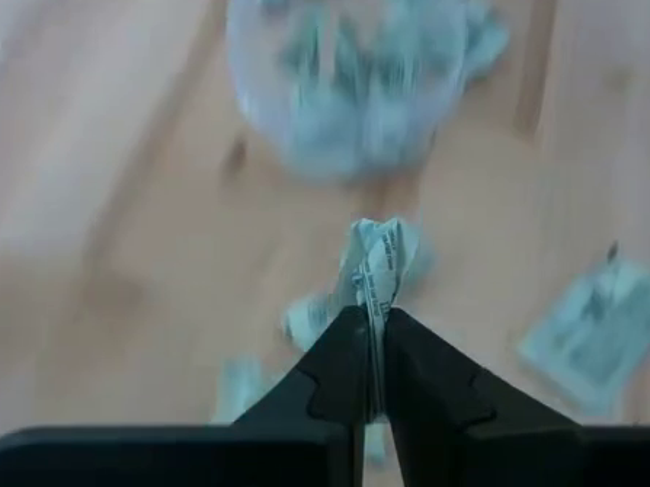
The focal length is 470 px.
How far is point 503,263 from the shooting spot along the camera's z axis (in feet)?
0.608

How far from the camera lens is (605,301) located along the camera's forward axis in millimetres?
172

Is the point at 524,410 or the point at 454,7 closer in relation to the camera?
the point at 524,410

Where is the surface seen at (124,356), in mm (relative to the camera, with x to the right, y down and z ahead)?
(-77, 44, 181)

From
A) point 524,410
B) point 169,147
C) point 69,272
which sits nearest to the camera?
point 524,410

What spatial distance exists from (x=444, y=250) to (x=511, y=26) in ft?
0.421

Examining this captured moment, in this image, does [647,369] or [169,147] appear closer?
[647,369]

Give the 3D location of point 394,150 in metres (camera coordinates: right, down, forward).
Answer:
(0.029, -0.039, 0.198)

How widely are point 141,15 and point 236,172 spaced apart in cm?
11.8

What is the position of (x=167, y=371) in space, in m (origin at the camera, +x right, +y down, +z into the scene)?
(-0.059, 0.048, 0.178)

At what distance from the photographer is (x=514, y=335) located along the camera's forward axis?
0.570 feet

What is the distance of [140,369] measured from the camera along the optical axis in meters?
0.179

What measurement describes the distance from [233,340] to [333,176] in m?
0.080

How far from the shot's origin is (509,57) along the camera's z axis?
0.226 metres

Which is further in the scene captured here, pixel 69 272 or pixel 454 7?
pixel 454 7

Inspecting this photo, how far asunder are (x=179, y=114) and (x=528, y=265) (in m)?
0.171

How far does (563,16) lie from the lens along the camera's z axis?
0.234 meters

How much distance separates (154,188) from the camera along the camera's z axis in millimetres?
210

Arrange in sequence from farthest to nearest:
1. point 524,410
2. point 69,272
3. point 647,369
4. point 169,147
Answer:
1. point 169,147
2. point 69,272
3. point 647,369
4. point 524,410

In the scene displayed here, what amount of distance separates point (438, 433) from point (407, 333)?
0.092 feet

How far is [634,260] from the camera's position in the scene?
0.182 m

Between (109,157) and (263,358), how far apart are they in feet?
0.395

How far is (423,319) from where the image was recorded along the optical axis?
179 mm
